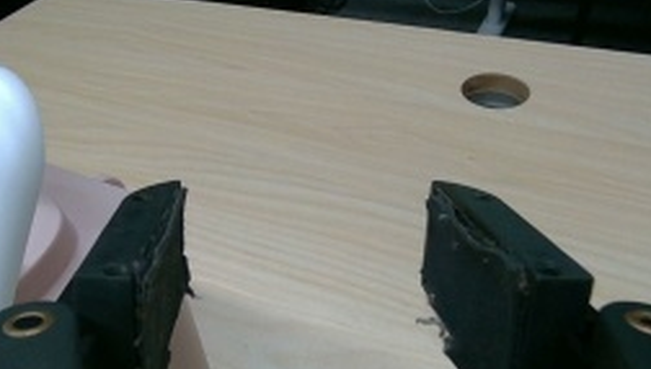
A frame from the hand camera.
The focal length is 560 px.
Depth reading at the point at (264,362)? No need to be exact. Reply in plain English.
In this image, the depth of the point at (264,362) is roughly 282mm.
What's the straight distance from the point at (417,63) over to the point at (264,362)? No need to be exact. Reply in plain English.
Taking depth into account, the point at (417,63) and the point at (264,362) are 301mm apart.
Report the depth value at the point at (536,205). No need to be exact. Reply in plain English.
The camera is separated from the point at (536,205) by 357mm.
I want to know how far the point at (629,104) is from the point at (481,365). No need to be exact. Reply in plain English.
The vector from the point at (629,104) to the point at (481,365) has a length of 403mm.
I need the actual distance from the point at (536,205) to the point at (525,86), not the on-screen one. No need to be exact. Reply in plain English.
Taking depth into account, the point at (536,205) and the point at (525,86) are 133mm apart.
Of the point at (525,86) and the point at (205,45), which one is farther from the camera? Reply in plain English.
Checking the point at (205,45) against the point at (525,86), the farther from the camera turns out to be the point at (205,45).
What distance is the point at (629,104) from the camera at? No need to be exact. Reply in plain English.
The estimated depth of the point at (629,104) from the camera is 428mm.
